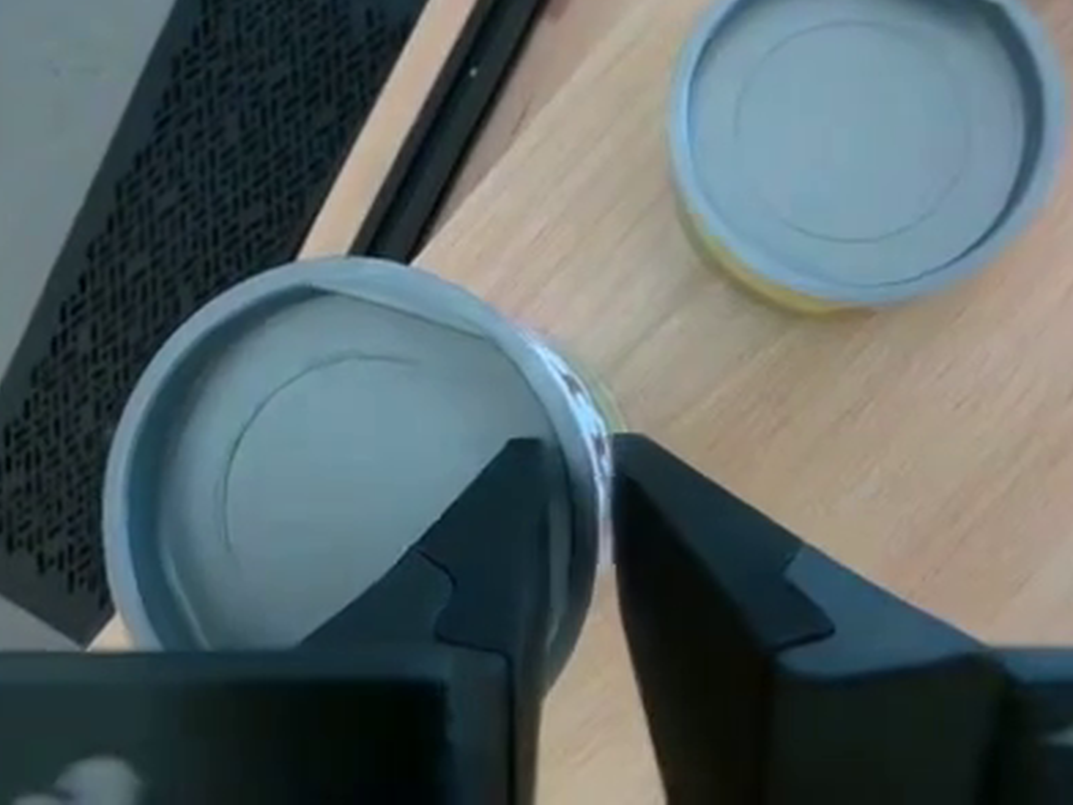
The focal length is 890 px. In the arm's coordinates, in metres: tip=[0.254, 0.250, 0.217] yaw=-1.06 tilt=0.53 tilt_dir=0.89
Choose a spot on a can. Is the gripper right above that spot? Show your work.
Can: pixel (863, 121)
Going straight down, the gripper lands at: (624, 466)
Gap right in the image ≈ 0.044 m
Gap up in the image ≈ 0.059 m
Image right, in the arm's axes = (cos(yaw), sin(yaw)) = (cos(-1.06), sin(-1.06)) = (0.489, -0.872)
Image up, in the arm's axes = (-sin(yaw), cos(yaw)) = (0.872, 0.489)
Move = gap right × image right + gap up × image up = 0.044 × (0.489, -0.872) + 0.059 × (0.872, 0.489) = (0.073, -0.010) m
Target = tip + move = (0.254, 0.250) + (0.073, -0.010) = (0.327, 0.240) m
Length of the move = √(0.073² + (-0.010)²) = 0.074 m
Lined up (within 0.02 m)? 0.074 ≥ 0.02, so no
